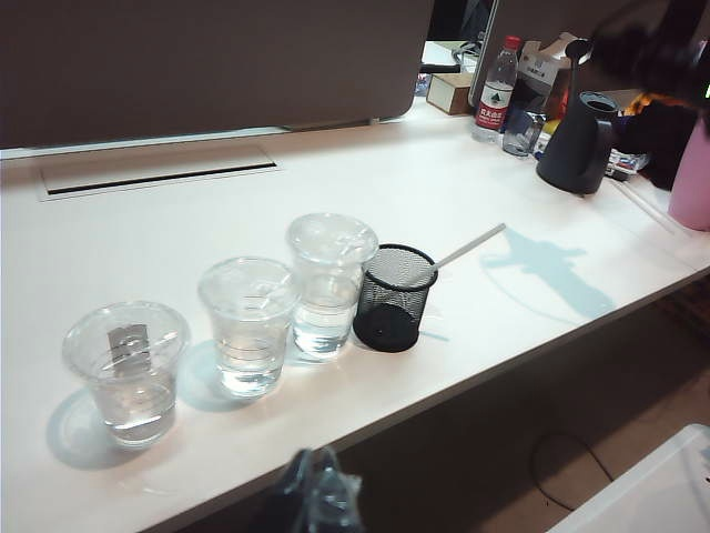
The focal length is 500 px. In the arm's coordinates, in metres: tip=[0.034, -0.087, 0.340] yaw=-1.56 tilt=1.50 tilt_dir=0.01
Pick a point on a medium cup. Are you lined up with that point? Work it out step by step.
Medium cup: at (124, 349)
Spot straight below the gripper: below the image
Gap right in the image ≈ -0.170 m
Gap up in the image ≈ 0.257 m
Image right, in the arm's axes = (cos(yaw), sin(yaw)) = (cos(-1.56), sin(-1.56)) = (0.011, -1.000)
Image up, in the arm's axes = (-sin(yaw), cos(yaw)) = (1.000, 0.011)
Move = gap right × image right + gap up × image up = -0.170 × (0.011, -1.000) + 0.257 × (1.000, 0.011) = (0.255, 0.173) m
Goal = tip + move = (0.034, -0.087) + (0.255, 0.173) = (0.289, 0.086) m
Distance to move = √(0.255² + 0.173²) = 0.308 m
Lined up (within 0.02 m)? 0.308 ≥ 0.02, so no
